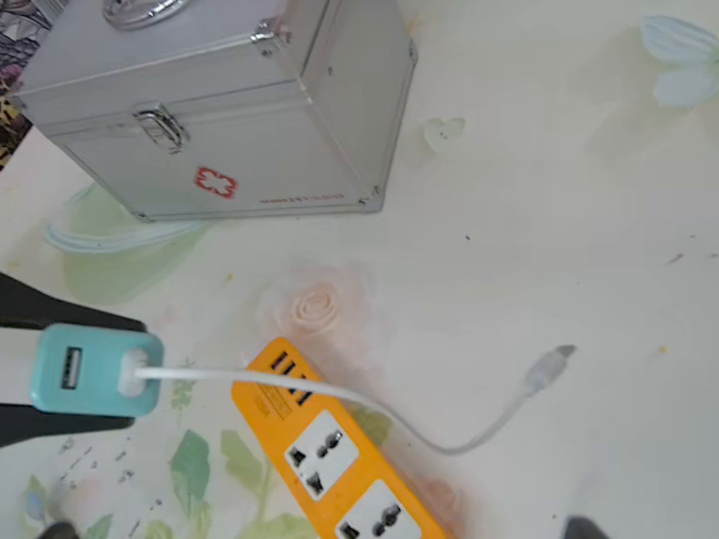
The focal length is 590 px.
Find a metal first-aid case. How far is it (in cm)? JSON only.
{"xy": [218, 73], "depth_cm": 37.7}
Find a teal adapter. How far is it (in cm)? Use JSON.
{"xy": [88, 360], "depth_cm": 20.6}
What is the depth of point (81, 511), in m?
0.415
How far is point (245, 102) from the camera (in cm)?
39.4
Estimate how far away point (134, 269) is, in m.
0.539
